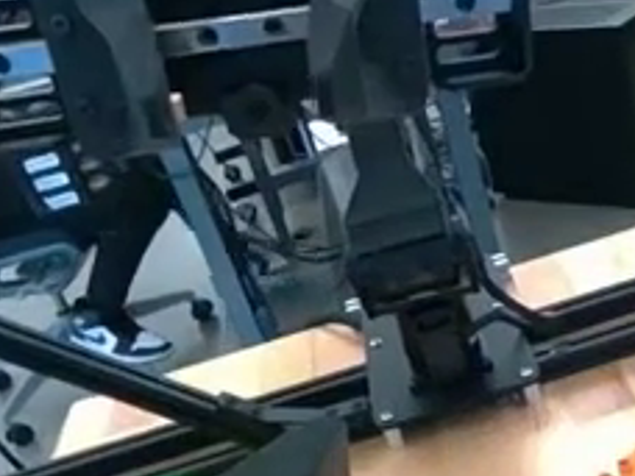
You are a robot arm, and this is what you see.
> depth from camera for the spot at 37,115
Depth: 0.316 m.
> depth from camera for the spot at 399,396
Depth: 0.651 m.
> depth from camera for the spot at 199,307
Depth: 2.539 m.
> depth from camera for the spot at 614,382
Depth: 0.617 m.
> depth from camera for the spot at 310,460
Depth: 0.090 m.
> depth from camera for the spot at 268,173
Depth: 2.835 m.
